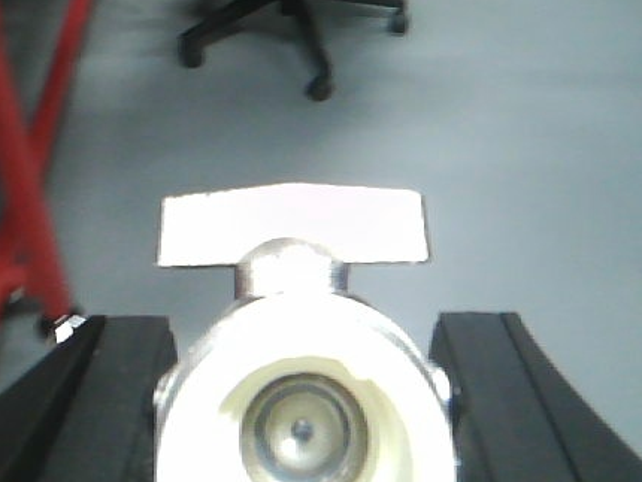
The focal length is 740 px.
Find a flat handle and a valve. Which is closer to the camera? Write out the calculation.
Flat handle: at (294, 226), depth ≈ 13.3 cm
Valve: at (303, 430), depth ≈ 10.5 cm
Compare the depths: 10.5 < 13.3
Closer: valve
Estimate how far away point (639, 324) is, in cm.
133.2
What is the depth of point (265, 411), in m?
0.10
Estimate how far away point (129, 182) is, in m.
1.54
